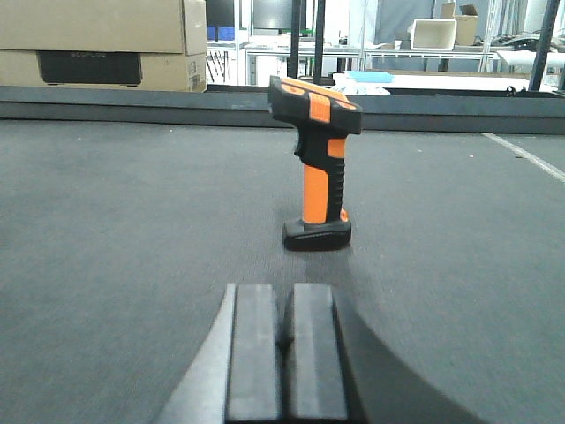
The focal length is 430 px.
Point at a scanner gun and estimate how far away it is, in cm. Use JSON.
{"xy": [318, 162], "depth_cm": 45.4}
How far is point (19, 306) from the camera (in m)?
0.39
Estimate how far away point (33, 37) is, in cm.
102.6
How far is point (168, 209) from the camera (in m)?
0.59
